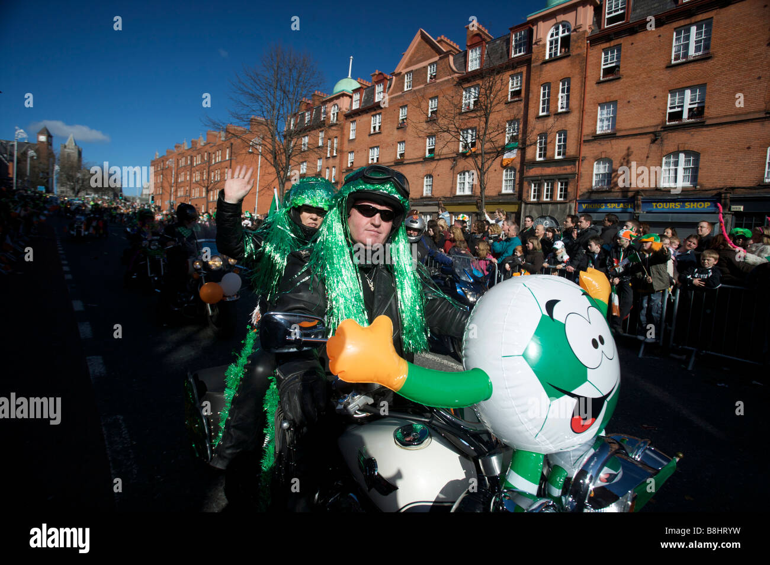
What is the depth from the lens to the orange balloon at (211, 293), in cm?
413.3
